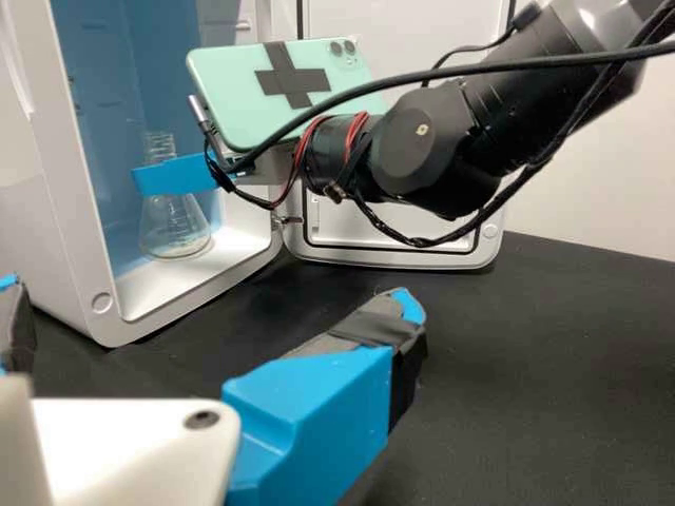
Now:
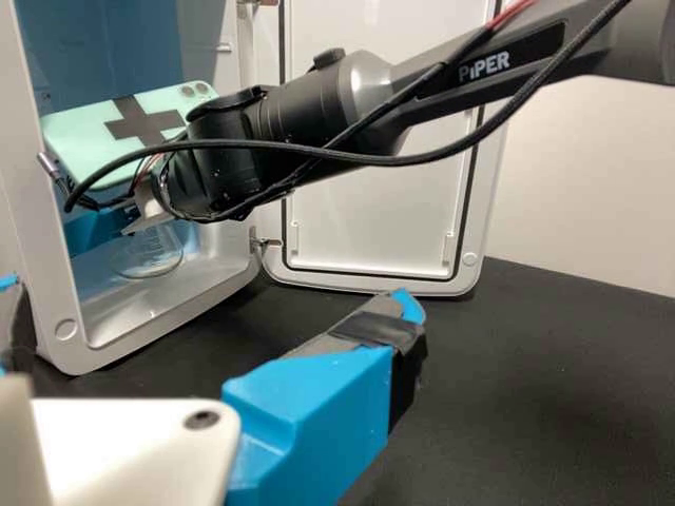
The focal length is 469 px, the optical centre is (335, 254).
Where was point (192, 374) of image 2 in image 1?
[222, 346]
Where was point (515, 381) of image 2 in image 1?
[536, 349]
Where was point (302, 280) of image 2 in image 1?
[322, 257]
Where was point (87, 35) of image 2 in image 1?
[107, 18]
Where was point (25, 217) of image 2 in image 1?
[62, 196]
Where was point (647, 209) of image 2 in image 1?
[668, 178]
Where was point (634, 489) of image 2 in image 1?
[655, 448]
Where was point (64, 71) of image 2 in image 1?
[87, 54]
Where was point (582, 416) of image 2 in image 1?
[603, 381]
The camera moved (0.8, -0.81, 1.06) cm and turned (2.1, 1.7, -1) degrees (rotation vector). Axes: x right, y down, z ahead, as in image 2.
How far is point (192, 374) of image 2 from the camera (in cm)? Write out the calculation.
Same point in image 1: (222, 346)
Lens distortion: small
Without the rotation = (222, 346) rotated by (-2.1, -1.7, 1) degrees = (204, 363)
Shift in x = 204 - 192 = 12 px
Pixels from centre = 204 - 335 = -131 px
Depth = (focal length * move right - pixels from centre * move ahead) / shift = (469 * 0.8 - (-131) * 1.06) / 12 = (375.2 - (-138.86)) / 12 = 514.06 / 12 = 42.8 cm
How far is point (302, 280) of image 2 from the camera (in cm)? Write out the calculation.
Same point in image 1: (322, 257)
Lens distortion: small
Without the rotation = (322, 257) rotated by (-2.1, -1.7, 1) degrees = (308, 274)
Shift in x = 308 - 302 = 6 px, too small to triangulate
Estimated depth ~ 57.9 cm
